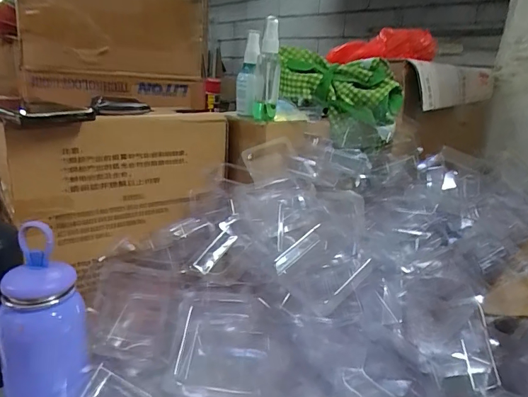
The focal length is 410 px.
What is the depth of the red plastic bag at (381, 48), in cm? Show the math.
Endpoints: (328, 51), (437, 48)
True size ≈ 20.1 cm
Apparent size = √((437 - 328)² + (51 - 48)²) = 109 px
Depth = focal length × true size / apparent size = 410 × 20.1 / 109 = 75.6 cm
